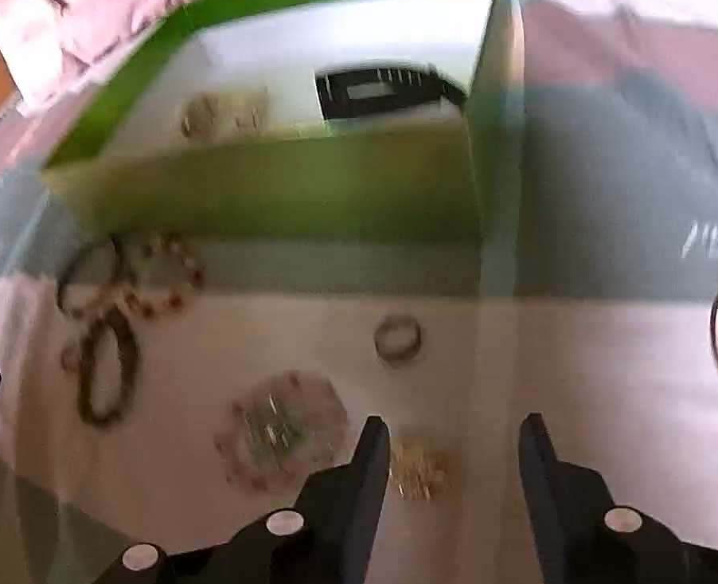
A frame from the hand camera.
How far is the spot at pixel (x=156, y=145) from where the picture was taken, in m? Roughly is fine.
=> Somewhere near 0.37 m.
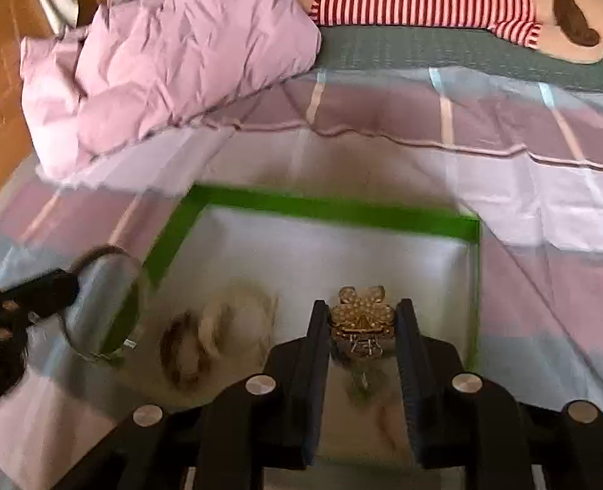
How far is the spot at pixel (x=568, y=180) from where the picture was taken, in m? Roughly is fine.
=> Somewhere near 0.40 m.
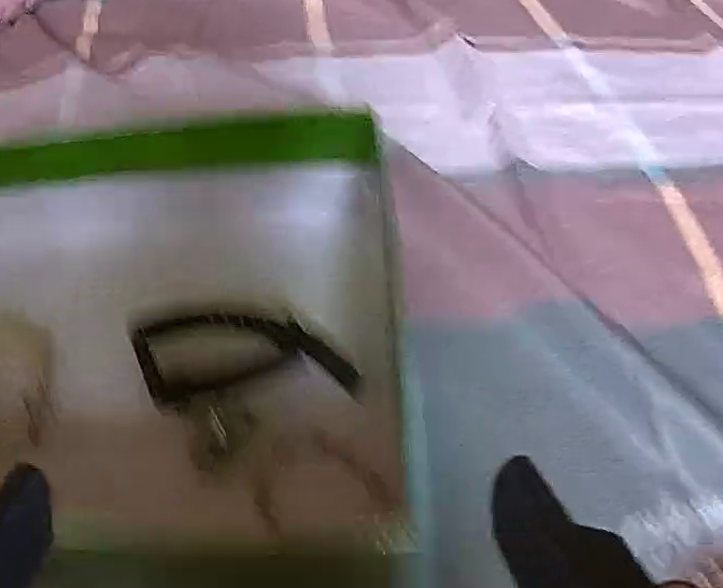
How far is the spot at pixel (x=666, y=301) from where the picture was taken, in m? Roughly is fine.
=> Somewhere near 0.33 m.
